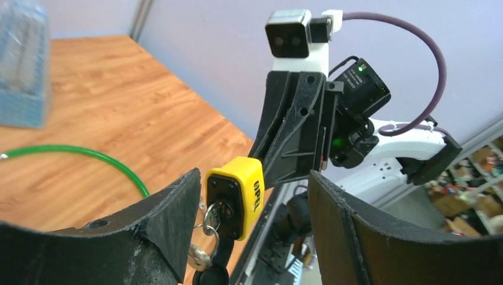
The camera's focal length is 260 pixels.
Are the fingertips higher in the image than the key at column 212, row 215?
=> Yes.
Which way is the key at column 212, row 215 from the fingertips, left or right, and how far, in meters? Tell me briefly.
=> Estimate: 0.025 m to the left.
